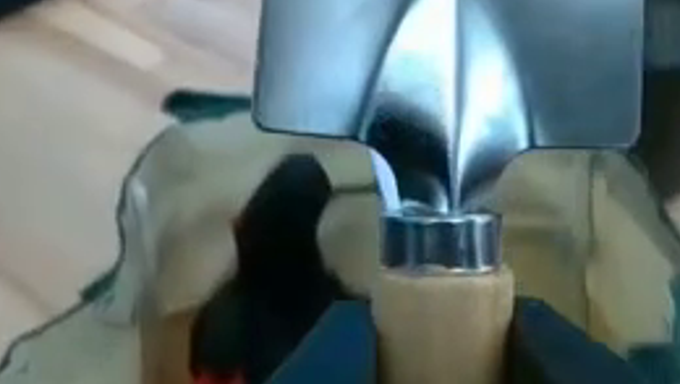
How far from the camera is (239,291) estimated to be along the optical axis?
24.4 centimetres

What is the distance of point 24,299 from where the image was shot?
41.9cm

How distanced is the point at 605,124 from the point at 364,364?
40mm

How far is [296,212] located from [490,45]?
6.06 inches

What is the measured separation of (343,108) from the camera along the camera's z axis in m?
0.097

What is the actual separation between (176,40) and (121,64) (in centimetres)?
4.3

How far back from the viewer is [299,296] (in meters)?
0.245

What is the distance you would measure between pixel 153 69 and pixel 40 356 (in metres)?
0.401

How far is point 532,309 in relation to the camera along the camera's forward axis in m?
0.102

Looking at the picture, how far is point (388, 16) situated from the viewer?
9.7 centimetres

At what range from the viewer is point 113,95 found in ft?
1.827

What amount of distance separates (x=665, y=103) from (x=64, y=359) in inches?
11.00

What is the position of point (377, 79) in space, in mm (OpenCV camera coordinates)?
(4, -13, 96)

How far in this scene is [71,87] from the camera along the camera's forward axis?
0.570m

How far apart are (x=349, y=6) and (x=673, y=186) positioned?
0.368 m

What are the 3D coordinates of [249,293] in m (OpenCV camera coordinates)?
(-0.026, 0.029, 0.244)

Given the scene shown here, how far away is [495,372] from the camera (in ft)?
0.308

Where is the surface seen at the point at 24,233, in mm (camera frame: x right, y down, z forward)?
(-167, 22, 458)
